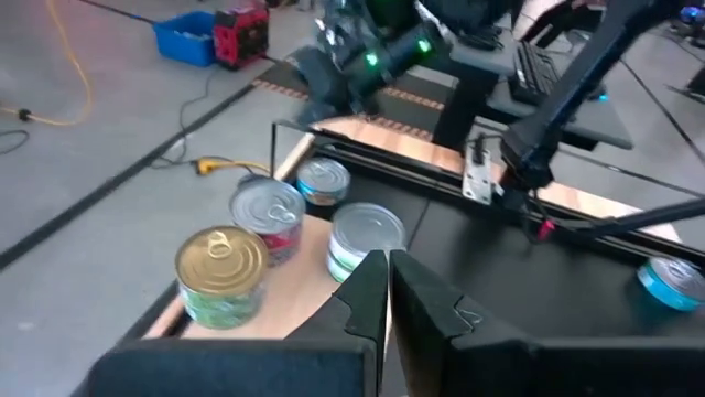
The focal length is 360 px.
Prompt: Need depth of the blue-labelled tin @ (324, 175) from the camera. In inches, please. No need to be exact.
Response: 23 inches

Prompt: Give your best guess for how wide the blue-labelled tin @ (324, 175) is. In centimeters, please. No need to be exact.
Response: 8 centimeters

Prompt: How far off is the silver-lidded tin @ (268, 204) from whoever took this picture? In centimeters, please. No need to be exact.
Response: 41 centimeters

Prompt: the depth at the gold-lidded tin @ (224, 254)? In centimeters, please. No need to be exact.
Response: 35 centimeters

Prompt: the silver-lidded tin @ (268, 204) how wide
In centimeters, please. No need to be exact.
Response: 10 centimeters

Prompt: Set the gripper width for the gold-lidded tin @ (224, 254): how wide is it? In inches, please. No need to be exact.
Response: 3 inches

